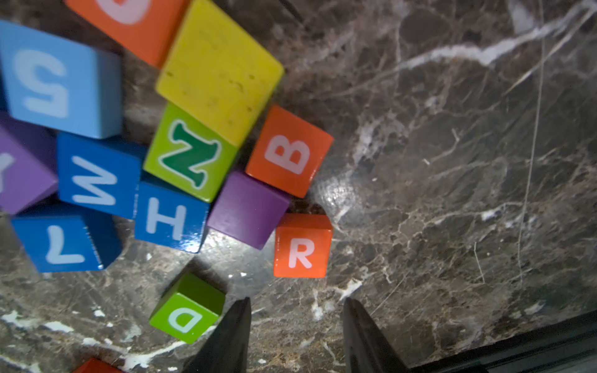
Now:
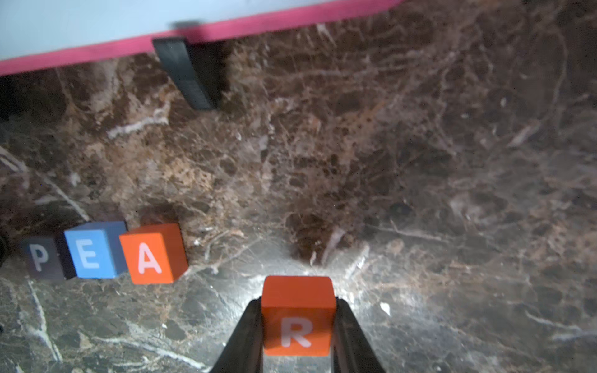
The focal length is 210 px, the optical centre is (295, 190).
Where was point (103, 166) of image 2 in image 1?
out of view
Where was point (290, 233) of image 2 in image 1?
out of view
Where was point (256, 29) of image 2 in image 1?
out of view
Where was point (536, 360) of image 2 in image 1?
out of view
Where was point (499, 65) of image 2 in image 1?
out of view
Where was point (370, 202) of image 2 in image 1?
out of view
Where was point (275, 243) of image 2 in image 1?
out of view
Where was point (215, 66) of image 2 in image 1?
out of view
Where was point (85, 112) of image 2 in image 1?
out of view
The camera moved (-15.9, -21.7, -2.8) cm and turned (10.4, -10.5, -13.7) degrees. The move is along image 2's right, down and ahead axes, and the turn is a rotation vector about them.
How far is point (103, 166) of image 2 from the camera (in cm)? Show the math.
Same point in image 1: out of view, so can't triangulate
Depth by eye ≈ 13.3 cm
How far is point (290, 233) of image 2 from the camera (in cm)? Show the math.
Same point in image 1: out of view, so can't triangulate
Depth by eye ≈ 12.2 cm
